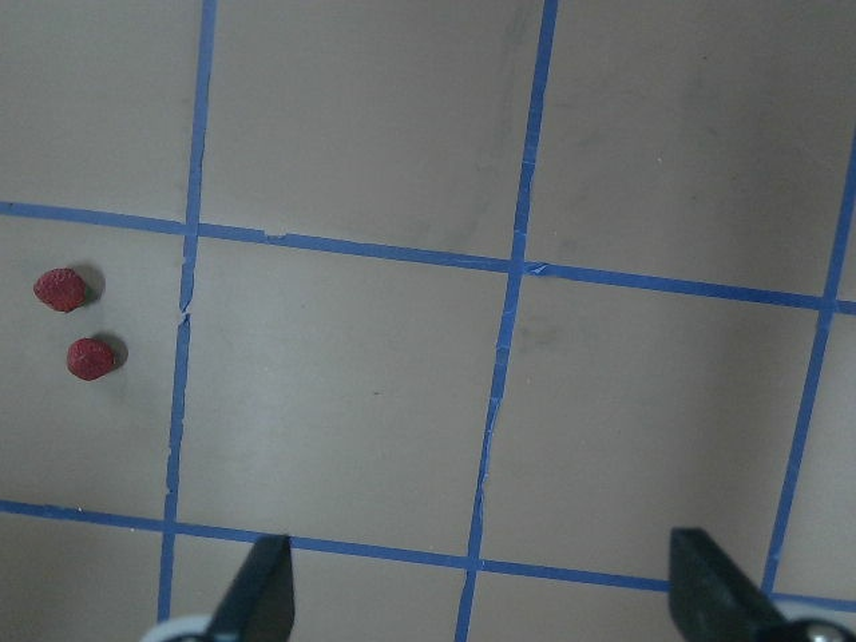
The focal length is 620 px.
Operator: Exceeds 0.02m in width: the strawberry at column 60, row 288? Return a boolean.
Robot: true
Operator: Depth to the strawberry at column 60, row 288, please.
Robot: The camera is separated from the strawberry at column 60, row 288 by 0.442m.
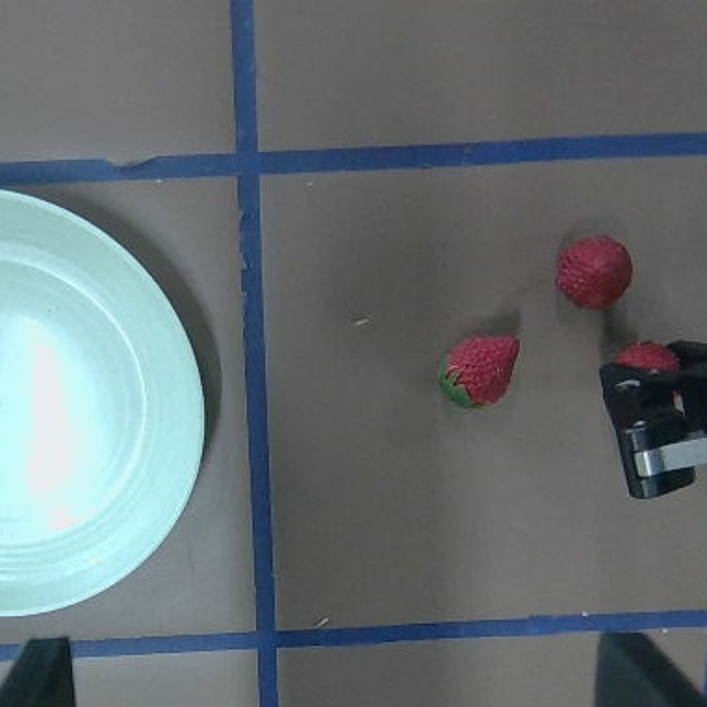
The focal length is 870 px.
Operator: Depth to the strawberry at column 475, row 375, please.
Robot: The camera is separated from the strawberry at column 475, row 375 by 0.394m.
